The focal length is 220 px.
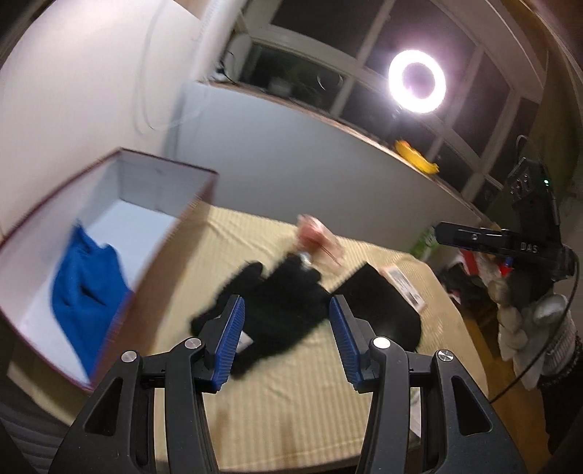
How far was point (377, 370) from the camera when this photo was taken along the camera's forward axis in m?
0.065

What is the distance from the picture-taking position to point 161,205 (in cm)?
32.7

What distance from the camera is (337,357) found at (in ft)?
0.841

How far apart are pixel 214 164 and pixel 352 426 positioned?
29.55 inches

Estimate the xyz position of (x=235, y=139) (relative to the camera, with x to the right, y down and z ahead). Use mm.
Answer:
(-161, -323, 636)

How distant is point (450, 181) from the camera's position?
163.3 centimetres

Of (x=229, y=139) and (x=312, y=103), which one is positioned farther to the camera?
(x=312, y=103)

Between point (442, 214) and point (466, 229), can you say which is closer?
point (466, 229)

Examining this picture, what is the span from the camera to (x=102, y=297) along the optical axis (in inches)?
6.57

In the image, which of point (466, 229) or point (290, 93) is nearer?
point (466, 229)

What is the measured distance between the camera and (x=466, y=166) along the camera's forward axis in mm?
1519

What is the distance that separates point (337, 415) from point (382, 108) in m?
1.620

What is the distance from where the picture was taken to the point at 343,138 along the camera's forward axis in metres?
0.663

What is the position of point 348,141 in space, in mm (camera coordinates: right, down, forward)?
(202, -334, 671)

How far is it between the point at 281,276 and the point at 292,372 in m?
0.125

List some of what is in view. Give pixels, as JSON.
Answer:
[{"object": "crumpled blue cloth", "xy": [85, 287]}]

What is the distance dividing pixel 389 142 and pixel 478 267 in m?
0.924

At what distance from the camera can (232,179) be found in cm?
72.1
